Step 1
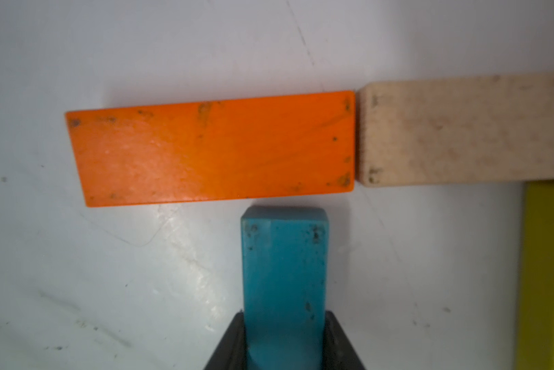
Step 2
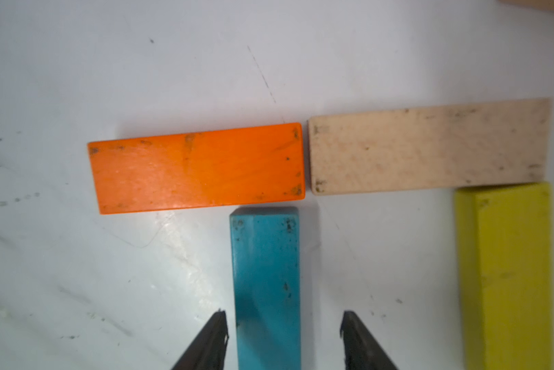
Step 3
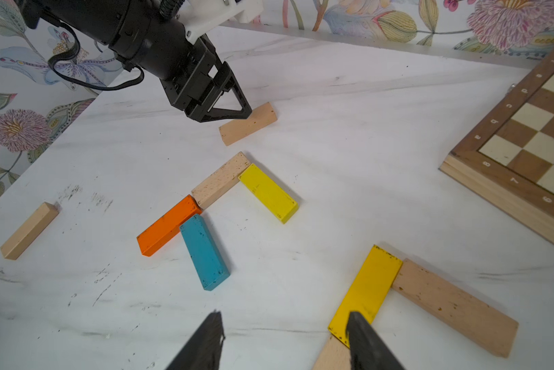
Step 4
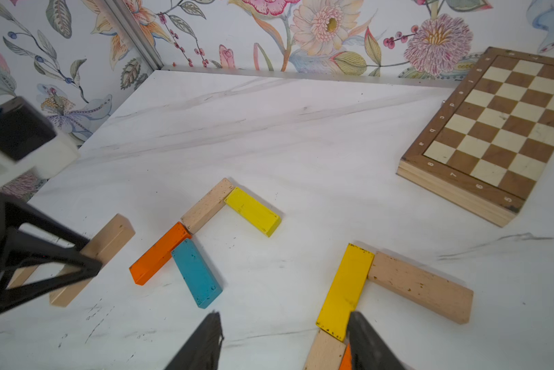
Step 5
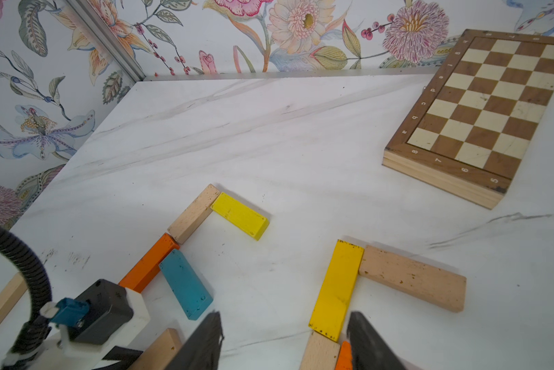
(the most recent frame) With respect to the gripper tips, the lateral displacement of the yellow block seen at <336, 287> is 5 centimetres right.
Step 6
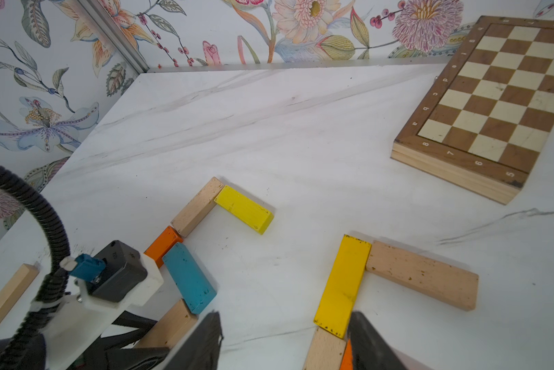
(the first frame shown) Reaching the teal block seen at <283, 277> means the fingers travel 0 centimetres left, 3 centimetres up and 1 centimetre back.
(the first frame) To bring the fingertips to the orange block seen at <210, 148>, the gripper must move 2 centimetres left, 7 centimetres up and 1 centimetre forward.
